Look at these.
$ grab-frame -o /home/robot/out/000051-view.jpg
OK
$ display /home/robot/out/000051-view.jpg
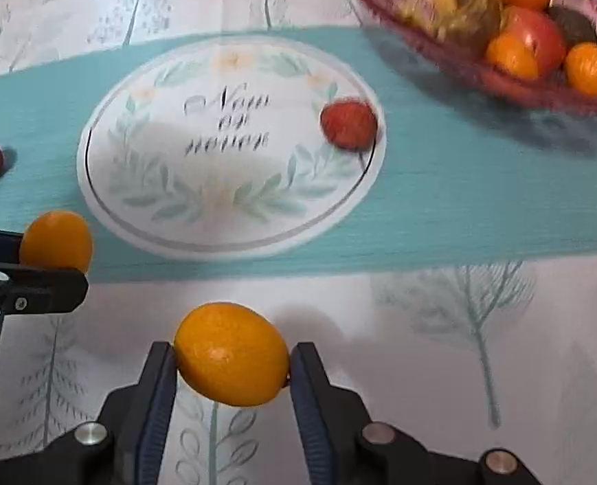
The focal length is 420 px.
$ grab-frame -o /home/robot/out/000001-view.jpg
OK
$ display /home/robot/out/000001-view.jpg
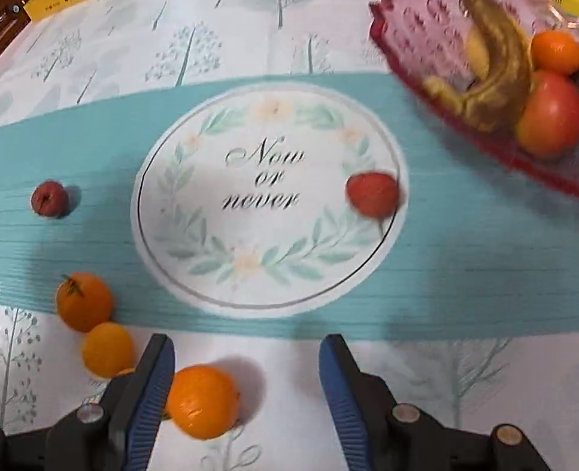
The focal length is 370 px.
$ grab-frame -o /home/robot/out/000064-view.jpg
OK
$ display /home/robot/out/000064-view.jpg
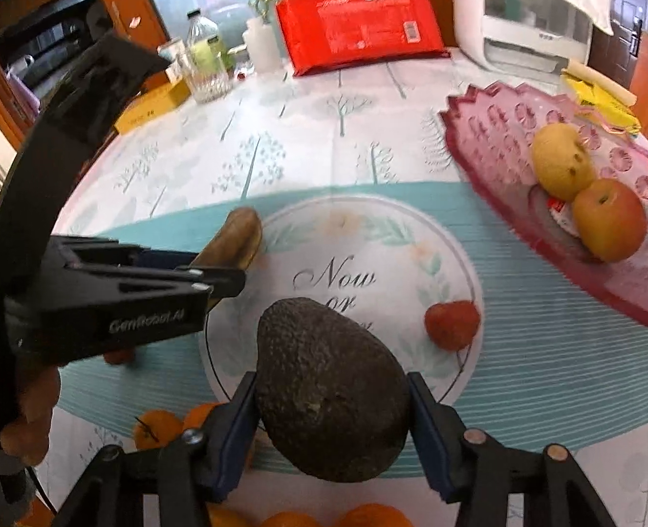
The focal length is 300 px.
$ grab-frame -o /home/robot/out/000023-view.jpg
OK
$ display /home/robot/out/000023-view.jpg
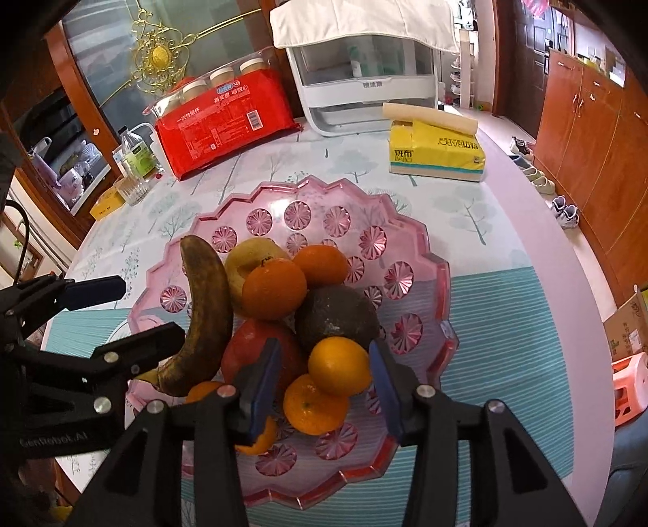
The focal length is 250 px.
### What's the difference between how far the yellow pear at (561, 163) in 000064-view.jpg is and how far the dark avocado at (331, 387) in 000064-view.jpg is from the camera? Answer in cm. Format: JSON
{"result_cm": 9.3}

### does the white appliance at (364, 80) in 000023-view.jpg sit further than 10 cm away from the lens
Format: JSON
{"result": true}

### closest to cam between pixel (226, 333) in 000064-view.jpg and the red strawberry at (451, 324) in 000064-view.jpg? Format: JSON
{"result": "red strawberry at (451, 324) in 000064-view.jpg"}

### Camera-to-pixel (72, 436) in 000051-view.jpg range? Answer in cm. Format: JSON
{"result_cm": 7.0}

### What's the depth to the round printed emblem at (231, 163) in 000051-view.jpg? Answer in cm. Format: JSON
{"result_cm": 24.2}

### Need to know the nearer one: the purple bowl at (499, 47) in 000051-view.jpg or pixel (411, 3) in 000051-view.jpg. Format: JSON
{"result": "purple bowl at (499, 47) in 000051-view.jpg"}

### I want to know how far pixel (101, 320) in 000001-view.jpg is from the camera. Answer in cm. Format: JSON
{"result_cm": 20.1}

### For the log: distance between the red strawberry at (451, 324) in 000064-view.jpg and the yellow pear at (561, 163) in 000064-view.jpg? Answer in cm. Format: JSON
{"result_cm": 17.2}

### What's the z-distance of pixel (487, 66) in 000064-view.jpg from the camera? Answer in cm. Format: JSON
{"result_cm": 39.1}

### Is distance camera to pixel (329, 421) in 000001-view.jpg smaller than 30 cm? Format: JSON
{"result": true}

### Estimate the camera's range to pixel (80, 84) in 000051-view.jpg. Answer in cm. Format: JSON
{"result_cm": 28.8}

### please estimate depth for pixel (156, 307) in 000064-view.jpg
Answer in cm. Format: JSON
{"result_cm": 9.0}

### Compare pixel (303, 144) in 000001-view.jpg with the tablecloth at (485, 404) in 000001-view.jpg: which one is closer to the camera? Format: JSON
{"result": "tablecloth at (485, 404) in 000001-view.jpg"}

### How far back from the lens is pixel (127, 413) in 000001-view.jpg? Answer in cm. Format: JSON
{"result_cm": 7.2}

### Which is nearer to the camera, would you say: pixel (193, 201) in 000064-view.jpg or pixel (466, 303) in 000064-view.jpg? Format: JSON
{"result": "pixel (466, 303) in 000064-view.jpg"}

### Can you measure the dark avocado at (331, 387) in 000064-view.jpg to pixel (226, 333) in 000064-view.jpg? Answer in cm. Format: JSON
{"result_cm": 13.9}

